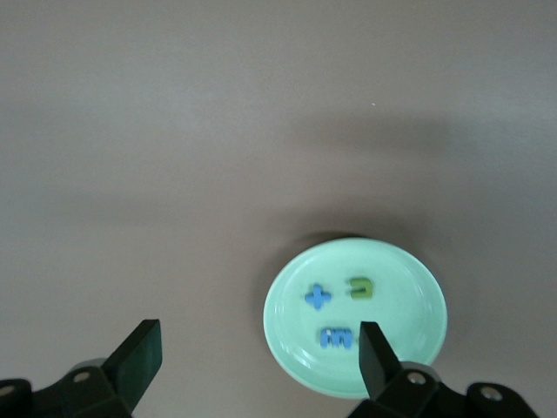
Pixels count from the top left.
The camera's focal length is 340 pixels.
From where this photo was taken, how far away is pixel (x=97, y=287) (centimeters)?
41.5

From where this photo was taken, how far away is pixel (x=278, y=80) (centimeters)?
33.6

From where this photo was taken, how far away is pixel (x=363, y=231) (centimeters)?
37.1

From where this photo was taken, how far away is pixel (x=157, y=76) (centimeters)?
34.3

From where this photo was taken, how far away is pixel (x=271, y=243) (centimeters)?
38.3

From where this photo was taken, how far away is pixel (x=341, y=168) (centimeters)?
35.5

